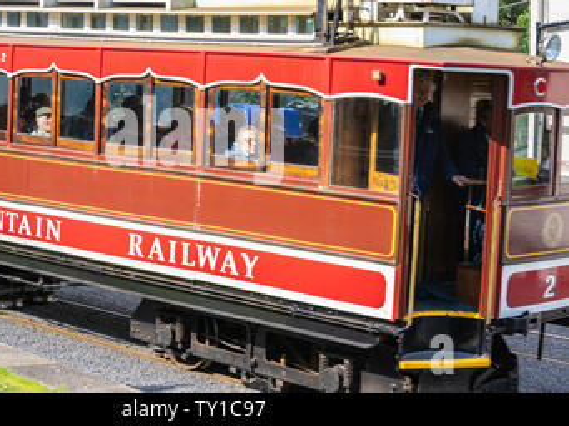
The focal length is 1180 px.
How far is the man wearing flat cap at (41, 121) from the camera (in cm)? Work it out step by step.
Endpoints: (45, 105), (40, 136)
Actual size ≈ 31.0 cm
Size in pixels = √((45 - 40)² + (136 - 105)²) = 31 px
Depth = focal length · actual size / size in pixels = 1180 · 31.0 / 31 = 1180.0 cm
